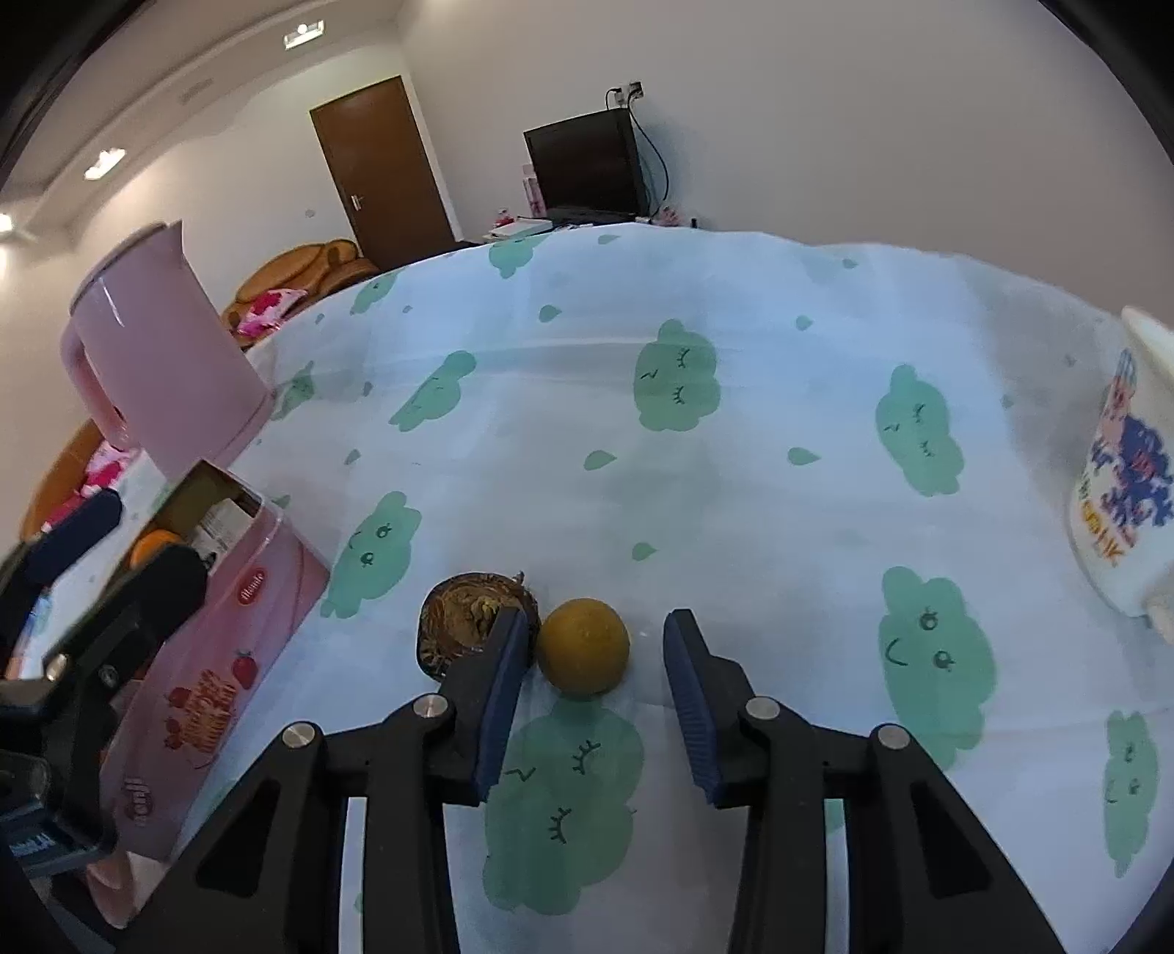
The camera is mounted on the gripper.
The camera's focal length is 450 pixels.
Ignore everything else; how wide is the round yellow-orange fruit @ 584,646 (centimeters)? 2.6 centimeters
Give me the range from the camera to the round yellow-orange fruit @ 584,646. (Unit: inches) 4.5 inches
